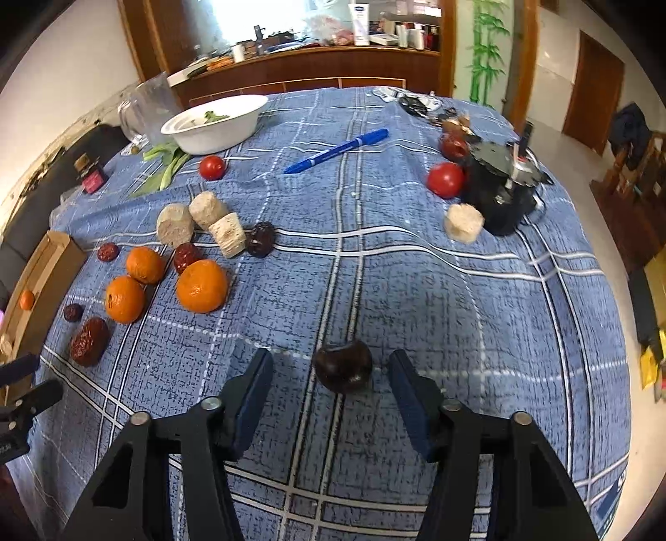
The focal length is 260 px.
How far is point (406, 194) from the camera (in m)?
0.192
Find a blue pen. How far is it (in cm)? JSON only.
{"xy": [337, 151], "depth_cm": 23.9}
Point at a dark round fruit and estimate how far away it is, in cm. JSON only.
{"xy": [344, 365], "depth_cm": 11.0}
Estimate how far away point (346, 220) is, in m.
0.177
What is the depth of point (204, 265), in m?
0.143
